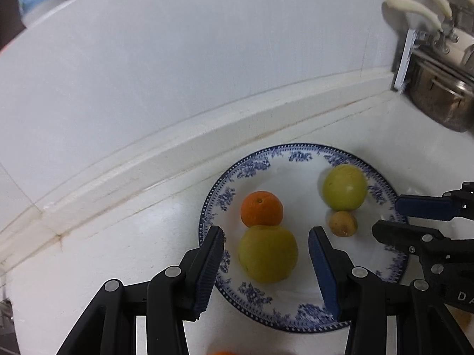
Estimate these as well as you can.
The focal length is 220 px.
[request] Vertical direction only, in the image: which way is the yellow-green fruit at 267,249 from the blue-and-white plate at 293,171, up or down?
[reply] Down.
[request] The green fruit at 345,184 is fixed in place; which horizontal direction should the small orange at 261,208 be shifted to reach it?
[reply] Right.
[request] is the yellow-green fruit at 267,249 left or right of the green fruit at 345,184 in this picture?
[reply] Left.
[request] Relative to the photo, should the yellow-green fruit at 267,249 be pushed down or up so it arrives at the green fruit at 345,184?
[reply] Up.
